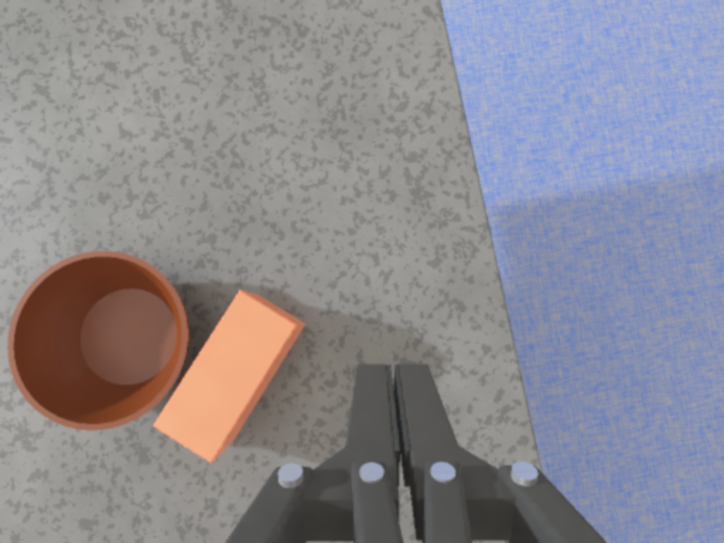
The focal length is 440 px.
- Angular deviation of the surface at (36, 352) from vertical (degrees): 23°
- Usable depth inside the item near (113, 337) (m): 0.033 meters
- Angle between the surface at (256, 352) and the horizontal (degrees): 0°
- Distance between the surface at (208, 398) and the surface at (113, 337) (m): 0.088 meters
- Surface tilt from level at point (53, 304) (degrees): 64°
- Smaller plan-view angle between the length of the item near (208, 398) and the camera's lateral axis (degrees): 59°
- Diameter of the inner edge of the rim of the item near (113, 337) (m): 0.090 meters
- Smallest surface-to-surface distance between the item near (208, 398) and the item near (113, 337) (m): 0.004 meters
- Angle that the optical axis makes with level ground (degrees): 84°
